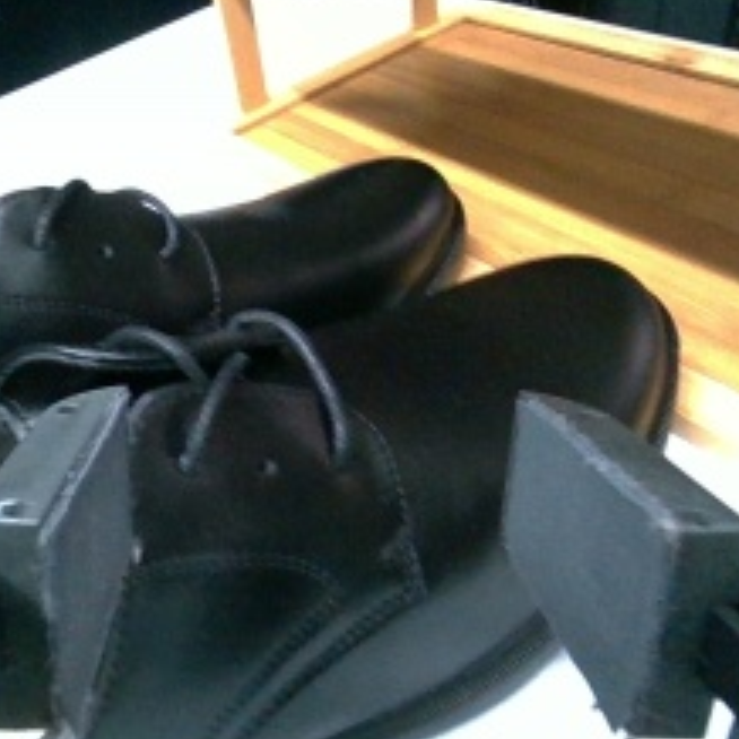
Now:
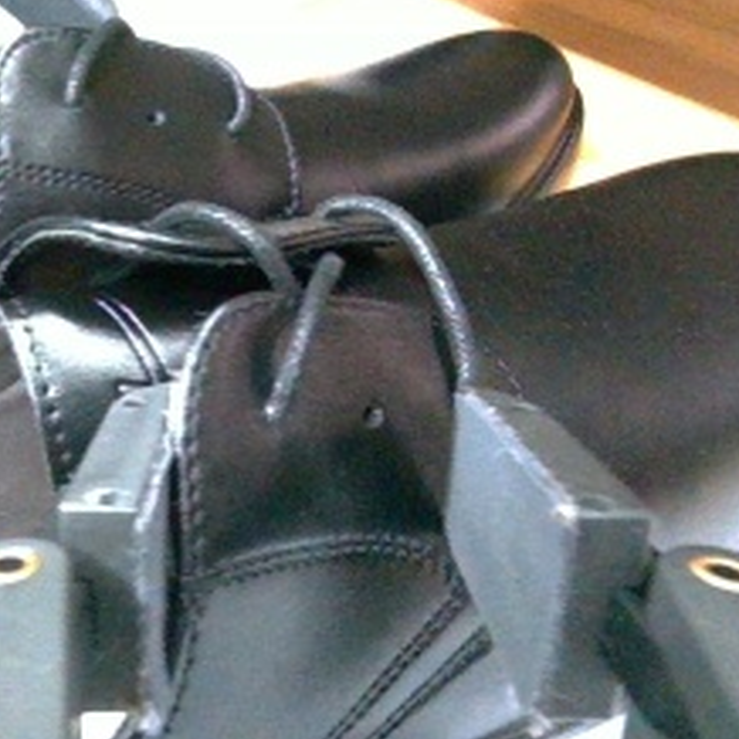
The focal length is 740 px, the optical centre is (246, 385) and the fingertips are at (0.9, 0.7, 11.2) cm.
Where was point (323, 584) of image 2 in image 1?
[225, 592]
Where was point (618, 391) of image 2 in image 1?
[468, 444]
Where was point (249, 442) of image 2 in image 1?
[167, 479]
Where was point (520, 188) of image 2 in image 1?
[411, 284]
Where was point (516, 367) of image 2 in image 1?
[385, 430]
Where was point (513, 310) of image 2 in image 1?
[383, 388]
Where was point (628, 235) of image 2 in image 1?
[482, 327]
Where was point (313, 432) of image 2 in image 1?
[218, 477]
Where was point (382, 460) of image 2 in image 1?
[275, 498]
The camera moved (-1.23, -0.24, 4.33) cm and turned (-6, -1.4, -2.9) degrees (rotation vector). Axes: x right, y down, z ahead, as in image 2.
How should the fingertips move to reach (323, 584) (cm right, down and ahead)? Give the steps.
Same point in image 1: (225, 592)
Lens distortion: small
Without the rotation = (225, 592) rotated by (6, 1.4, 2.9) degrees = (235, 510)
Disparity in x = 235 - 323 = -88 px
Pixels from centre = 235 - 246 = -11 px
Depth = (focal length * move right - pixels from centre * move ahead) / disparity = (740 * (-1.23) - (-11) * 4.33) / (-88) = (-910.2 - (-47.63)) / (-88) = -862.57 / (-88) = 9.8 cm
Right of the camera = (x - centre x) * depth / focal length = (323 - 246) * 9.8 / 740 = 1.0 cm
Down from the camera = (y - centre y) * depth / focal length = (584 - 385) * 9.8 / 740 = 2.6 cm
From the fingertips = (right, down, depth) - fingertips = (1.0, 2.6, 9.8) - (0.9, 0.7, 11.2) = (0.1, 1.9, -1.4) cm
Between the fingers? maybe
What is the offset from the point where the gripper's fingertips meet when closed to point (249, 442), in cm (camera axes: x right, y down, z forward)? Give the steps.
Same point in image 1: (167, 479)
Lens distortion: small
Without the rotation = (167, 479) rotated by (6, 1.4, 2.9) degrees = (183, 397)
Disparity in x = 183 - 249 = -66 px
Pixels from centre = 183 - 246 = -63 px
Depth = (focal length * move right - pixels from centre * move ahead) / disparity = (740 * (-1.23) - (-63) * 4.33) / (-66) = (-910.2 - (-272.79)) / (-66) = -637.41 / (-66) = 9.7 cm
Right of the camera = (x - centre x) * depth / focal length = (249 - 246) * 9.7 / 740 = 0.0 cm
Down from the camera = (y - centre y) * depth / focal length = (442 - 385) * 9.7 / 740 = 0.7 cm
From the fingertips = (right, down, depth) - fingertips = (0.0, 0.7, 9.7) - (0.9, 0.7, 11.2) = (-0.9, 0.0, -1.5) cm
Between the fingers? yes
